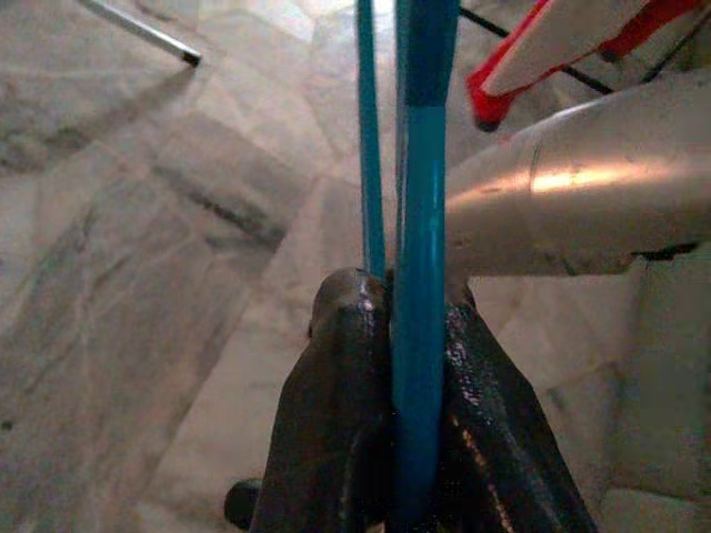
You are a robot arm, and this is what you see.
**Question:** Give the range difference of the point at (x=143, y=317) relative to the point at (x=528, y=152).
**Answer:** ~42.3 centimeters

**Question:** Which is nearer to the camera, would you say: the point at (x=398, y=272) or the point at (x=76, y=77)?
**Answer:** the point at (x=398, y=272)

**Question:** From this vantage point, how far off is the point at (x=296, y=76)?
**Answer:** ~90.6 centimeters

**Question:** Need the farther of the point at (x=167, y=227) and the point at (x=223, y=39) from the camera.
**Answer:** the point at (x=223, y=39)

**Question:** How far off is the point at (x=76, y=77) from the point at (x=143, y=317)?
**Answer:** ~47.1 centimeters

**Question:** How distant is the point at (x=296, y=76) from the point at (x=223, y=39)?
**Answer:** ~16.1 centimeters

